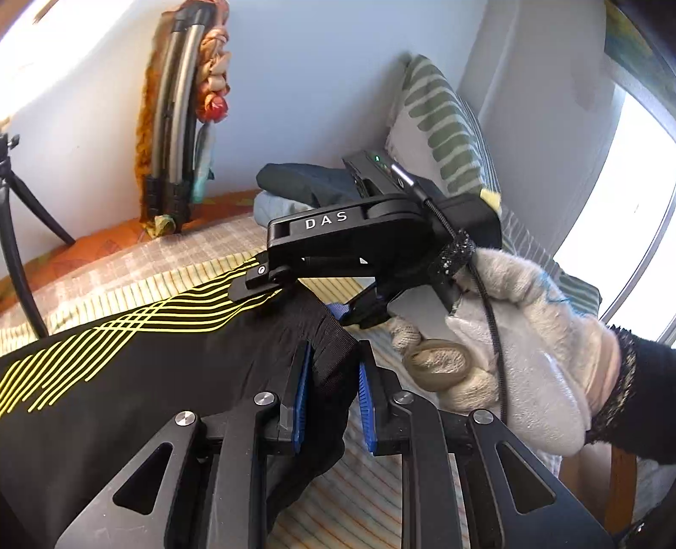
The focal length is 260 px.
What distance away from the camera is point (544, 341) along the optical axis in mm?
102

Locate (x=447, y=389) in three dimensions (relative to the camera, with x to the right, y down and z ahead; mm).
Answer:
(58, 61, 121)

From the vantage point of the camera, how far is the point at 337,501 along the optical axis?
0.124m

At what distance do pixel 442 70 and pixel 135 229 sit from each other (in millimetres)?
983

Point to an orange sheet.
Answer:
(96, 245)

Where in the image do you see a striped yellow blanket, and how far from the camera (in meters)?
[204, 275], 0.246 meters

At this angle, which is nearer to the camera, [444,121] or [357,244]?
[357,244]

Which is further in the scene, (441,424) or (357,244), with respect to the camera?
(357,244)

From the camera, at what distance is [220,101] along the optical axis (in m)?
0.233

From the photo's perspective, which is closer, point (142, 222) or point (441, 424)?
point (441, 424)

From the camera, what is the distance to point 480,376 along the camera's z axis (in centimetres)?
11.1

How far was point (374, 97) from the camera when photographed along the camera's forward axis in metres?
0.532

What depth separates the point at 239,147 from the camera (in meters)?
0.377

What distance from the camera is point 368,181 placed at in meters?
0.166

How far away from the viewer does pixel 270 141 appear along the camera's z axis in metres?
0.417

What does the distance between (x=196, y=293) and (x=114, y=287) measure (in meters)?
0.100

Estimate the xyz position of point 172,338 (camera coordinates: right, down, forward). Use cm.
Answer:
(-13.3, 5.1, 17.6)

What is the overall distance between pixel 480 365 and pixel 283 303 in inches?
4.98

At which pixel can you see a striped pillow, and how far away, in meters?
(445, 126), 0.538 meters

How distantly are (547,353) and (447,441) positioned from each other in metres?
0.086
